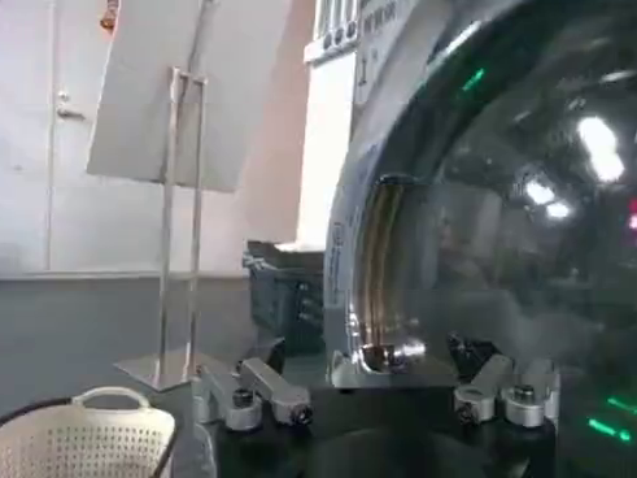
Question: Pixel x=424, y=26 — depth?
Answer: Approximately 0.354 m.

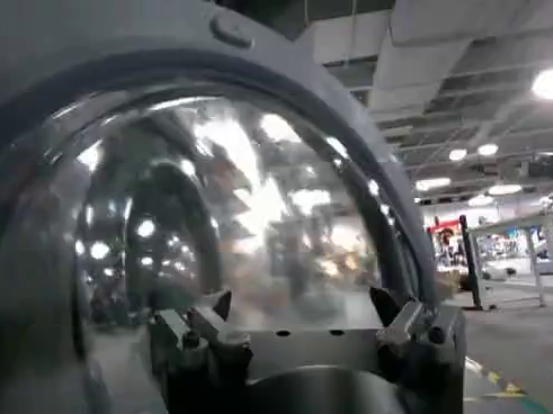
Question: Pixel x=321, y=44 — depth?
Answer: Approximately 5.918 m.

